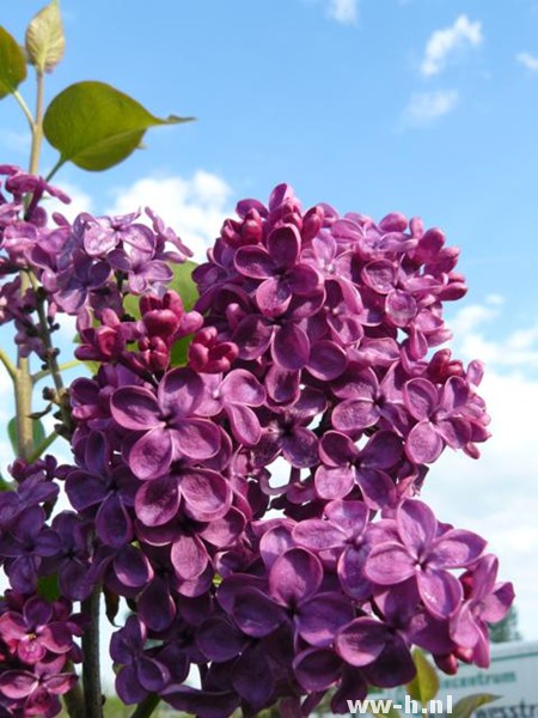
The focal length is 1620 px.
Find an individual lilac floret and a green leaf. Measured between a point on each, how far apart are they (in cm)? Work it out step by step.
Individual lilac floret: at (425, 558), depth: about 32.2 cm
Green leaf: at (97, 125), depth: about 44.9 cm
Offset across the image: about 13.0 cm
Depth offset = 44.9 - 32.2 = 12.7 cm
Distance = sqrt(offset across the image^2 + depth offset^2) = sqrt(13.0^2 + 12.7^2) = 18.2 cm
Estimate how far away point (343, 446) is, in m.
0.34
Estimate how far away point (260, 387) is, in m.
0.34
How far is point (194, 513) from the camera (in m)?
0.33
